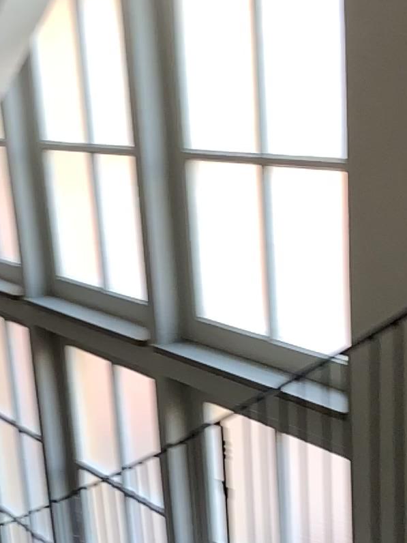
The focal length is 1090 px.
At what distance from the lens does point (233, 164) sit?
509cm

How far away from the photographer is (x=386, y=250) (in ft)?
13.1

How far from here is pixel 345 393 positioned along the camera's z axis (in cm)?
435

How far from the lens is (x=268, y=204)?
495 centimetres

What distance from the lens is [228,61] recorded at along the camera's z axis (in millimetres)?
5013

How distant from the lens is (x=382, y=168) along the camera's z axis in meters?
3.97
